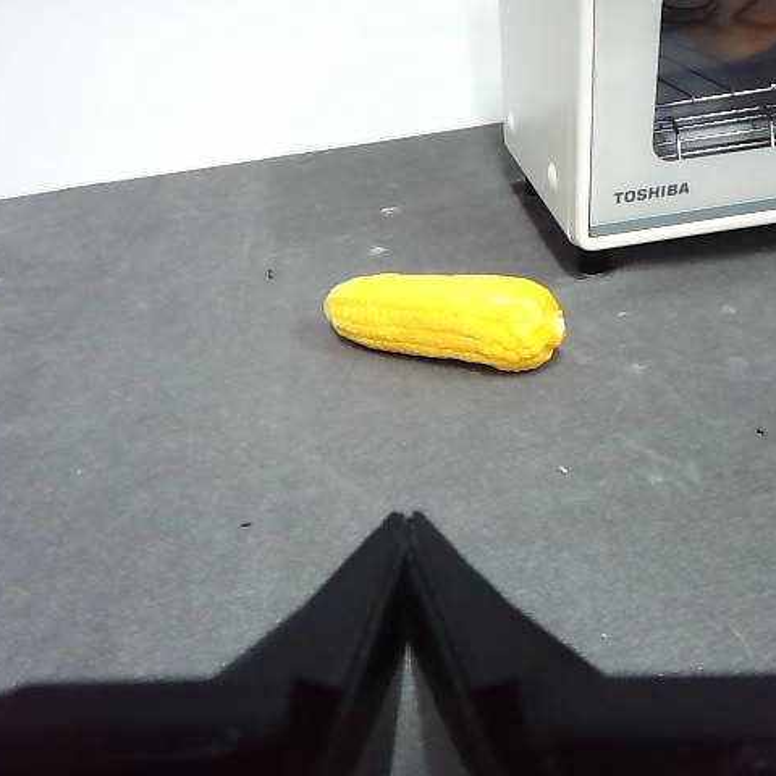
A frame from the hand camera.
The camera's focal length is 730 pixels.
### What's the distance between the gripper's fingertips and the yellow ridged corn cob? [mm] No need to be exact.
231 mm

